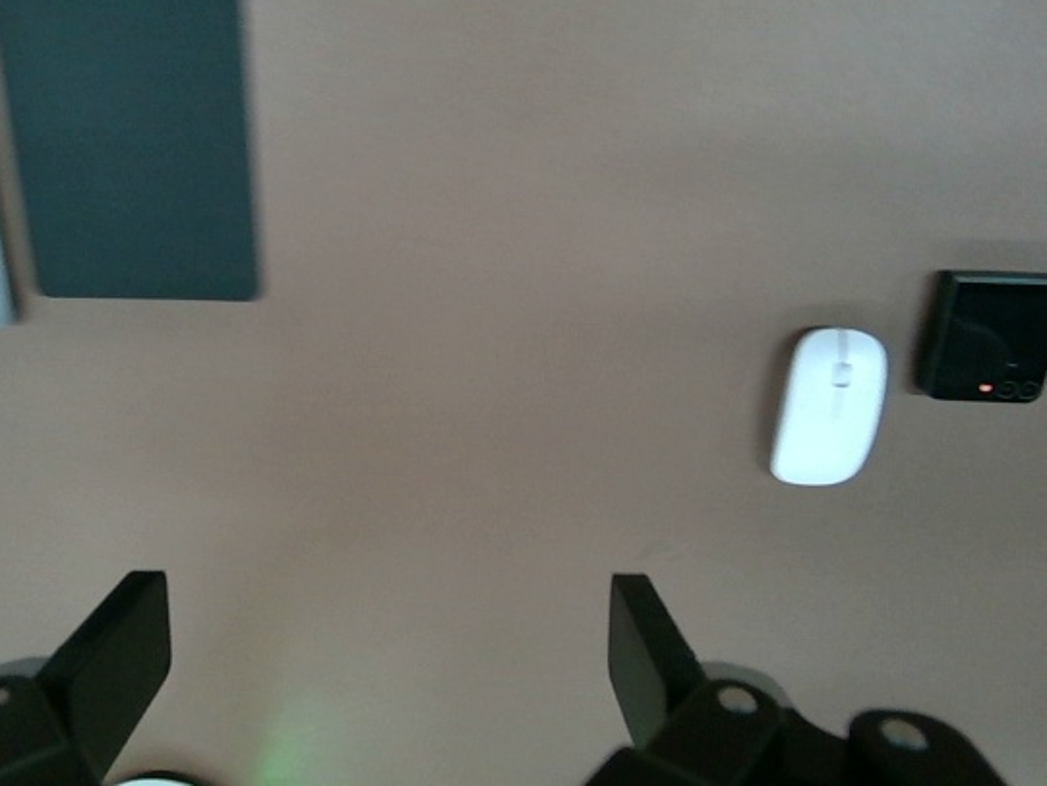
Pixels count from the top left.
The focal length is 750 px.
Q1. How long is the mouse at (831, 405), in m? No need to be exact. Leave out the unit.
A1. 0.11

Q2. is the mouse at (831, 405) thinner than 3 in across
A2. yes

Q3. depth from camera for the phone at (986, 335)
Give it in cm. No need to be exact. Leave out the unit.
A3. 47

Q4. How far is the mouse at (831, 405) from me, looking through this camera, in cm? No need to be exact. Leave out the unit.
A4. 48

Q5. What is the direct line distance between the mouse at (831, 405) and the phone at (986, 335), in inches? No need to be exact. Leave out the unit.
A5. 4

